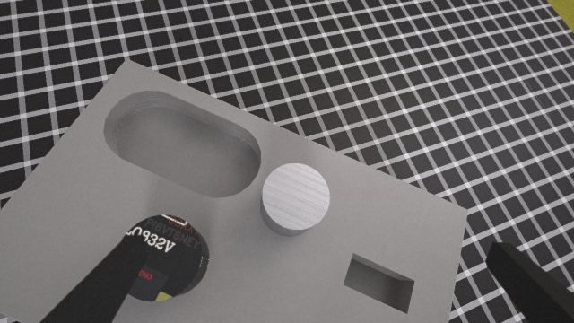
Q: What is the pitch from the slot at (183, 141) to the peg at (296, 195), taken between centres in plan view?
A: 67 millimeters.
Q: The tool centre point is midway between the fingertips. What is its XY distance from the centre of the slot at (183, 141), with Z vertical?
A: 83 millimeters.
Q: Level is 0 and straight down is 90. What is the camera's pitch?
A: 68 degrees.
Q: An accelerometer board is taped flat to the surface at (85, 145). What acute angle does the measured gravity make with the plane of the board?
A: 90 degrees.
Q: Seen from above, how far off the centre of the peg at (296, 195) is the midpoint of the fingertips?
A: 26 millimeters.
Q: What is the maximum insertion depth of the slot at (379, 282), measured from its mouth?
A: 16 millimeters.
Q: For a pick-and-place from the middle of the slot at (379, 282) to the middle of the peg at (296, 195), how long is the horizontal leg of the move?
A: 58 millimeters.
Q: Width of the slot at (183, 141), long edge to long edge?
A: 44 millimeters.
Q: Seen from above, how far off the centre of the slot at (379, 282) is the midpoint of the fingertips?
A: 47 millimeters.
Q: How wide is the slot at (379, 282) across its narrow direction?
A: 16 millimeters.
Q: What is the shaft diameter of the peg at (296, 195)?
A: 31 millimeters.
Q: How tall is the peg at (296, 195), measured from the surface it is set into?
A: 24 millimeters.
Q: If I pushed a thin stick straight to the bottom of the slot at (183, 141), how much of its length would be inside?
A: 18 millimeters.
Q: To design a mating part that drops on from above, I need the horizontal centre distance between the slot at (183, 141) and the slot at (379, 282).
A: 124 millimeters.
